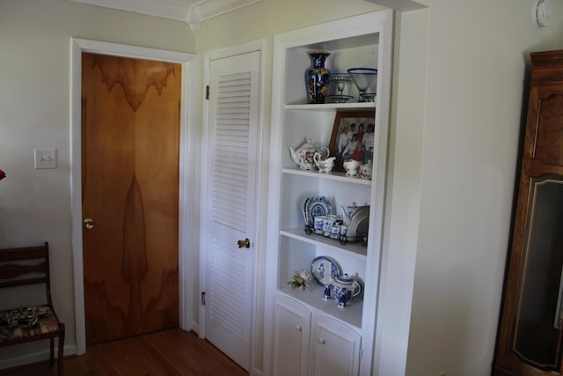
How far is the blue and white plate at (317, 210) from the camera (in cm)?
252.1
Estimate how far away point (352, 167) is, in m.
2.125
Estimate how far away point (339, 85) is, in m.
2.330
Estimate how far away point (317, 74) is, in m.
2.363
